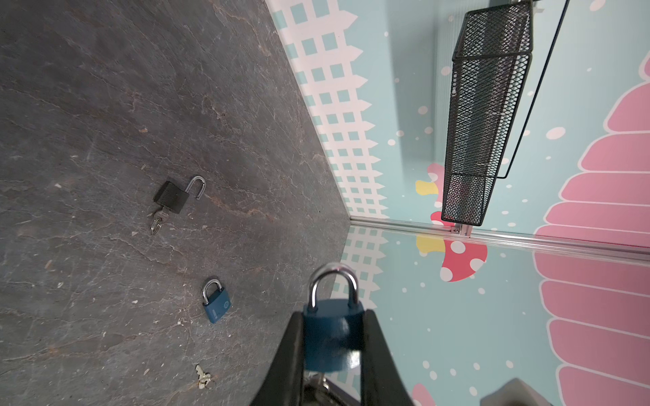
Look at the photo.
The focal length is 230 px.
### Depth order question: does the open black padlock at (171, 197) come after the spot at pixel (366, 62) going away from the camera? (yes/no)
No

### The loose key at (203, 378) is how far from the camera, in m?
About 0.357 m

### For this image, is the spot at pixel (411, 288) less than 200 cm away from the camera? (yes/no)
Yes

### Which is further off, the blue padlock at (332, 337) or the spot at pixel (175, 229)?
The spot at pixel (175, 229)

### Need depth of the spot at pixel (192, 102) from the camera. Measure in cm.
About 31.6 cm

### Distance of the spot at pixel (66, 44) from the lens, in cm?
About 20.7 cm

